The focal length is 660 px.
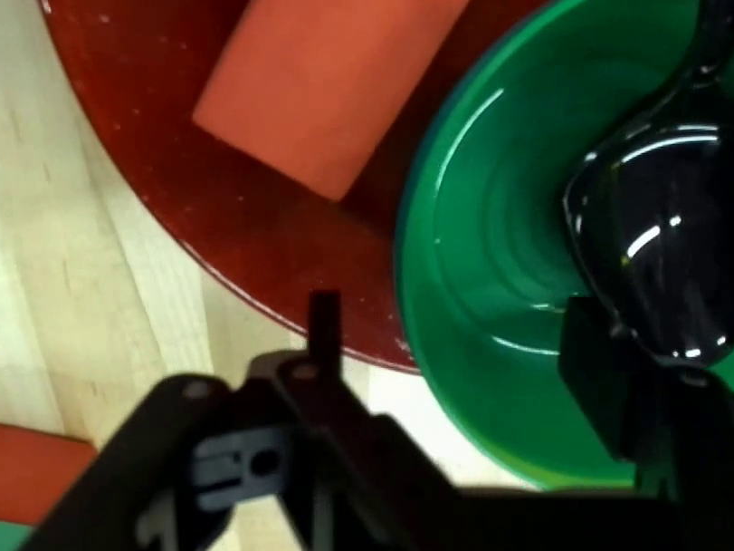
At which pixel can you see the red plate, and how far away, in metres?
[147, 71], 0.147 metres

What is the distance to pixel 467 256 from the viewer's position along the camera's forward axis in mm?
176

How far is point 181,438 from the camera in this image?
101 millimetres

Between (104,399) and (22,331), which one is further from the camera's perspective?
(104,399)

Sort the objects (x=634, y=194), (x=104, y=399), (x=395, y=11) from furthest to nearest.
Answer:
(x=104, y=399)
(x=634, y=194)
(x=395, y=11)

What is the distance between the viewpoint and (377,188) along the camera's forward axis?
183 millimetres

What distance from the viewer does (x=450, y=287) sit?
175 millimetres

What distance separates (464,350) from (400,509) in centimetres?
9.2

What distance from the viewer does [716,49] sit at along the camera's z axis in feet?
0.431

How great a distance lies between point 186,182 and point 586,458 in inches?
4.71

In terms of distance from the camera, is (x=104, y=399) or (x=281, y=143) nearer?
(x=281, y=143)

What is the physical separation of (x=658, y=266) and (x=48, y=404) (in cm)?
18.5

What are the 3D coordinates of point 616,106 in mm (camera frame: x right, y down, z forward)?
(61, -41, 164)

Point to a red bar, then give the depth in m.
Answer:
(338, 71), 0.134 m

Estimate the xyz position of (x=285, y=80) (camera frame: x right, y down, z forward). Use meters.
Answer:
(-0.016, -0.039, 0.132)

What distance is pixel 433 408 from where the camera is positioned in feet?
0.819

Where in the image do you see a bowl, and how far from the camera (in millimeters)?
(496, 234), 177 millimeters

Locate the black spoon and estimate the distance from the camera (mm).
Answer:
[672, 234], 160 mm

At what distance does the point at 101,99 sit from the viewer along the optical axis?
0.144m

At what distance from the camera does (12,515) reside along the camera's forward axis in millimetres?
188

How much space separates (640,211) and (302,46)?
0.284 feet
